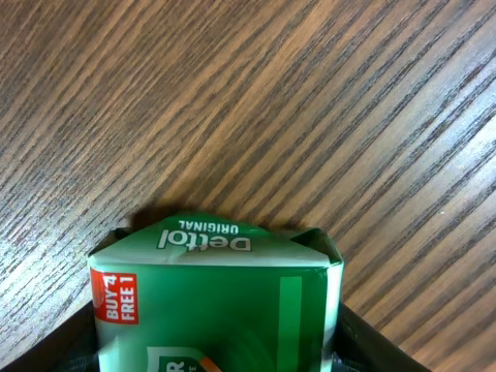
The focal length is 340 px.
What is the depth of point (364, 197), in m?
0.089
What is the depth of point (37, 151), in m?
0.090
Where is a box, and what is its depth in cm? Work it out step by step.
Position in the image: (217, 288)
Endpoints: (93, 292), (338, 292)
Span in the image = 338 - 93 = 245 px
Actual span ≈ 5.0 cm
Distance from the camera = focal length · actual span / span in the image = 340 · 5.0 / 245 = 6.9 cm
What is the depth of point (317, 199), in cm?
9.0
